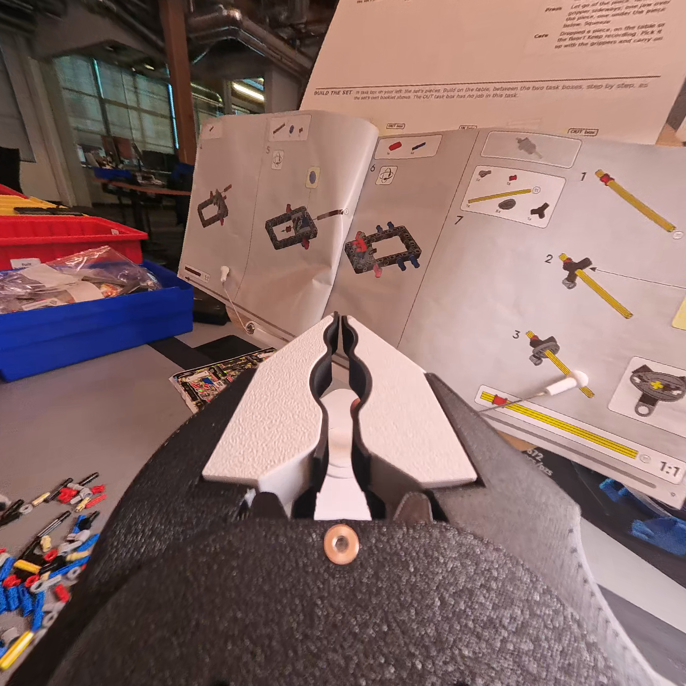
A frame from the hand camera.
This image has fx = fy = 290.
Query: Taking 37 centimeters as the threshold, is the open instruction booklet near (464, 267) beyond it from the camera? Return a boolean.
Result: false
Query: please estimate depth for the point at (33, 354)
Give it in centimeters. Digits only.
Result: 41
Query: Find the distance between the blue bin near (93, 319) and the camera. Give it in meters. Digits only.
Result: 0.44
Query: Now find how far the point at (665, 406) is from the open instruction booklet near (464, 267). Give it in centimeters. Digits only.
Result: 14
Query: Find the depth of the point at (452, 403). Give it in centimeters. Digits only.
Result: 8
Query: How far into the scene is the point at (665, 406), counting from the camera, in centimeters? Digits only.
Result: 16
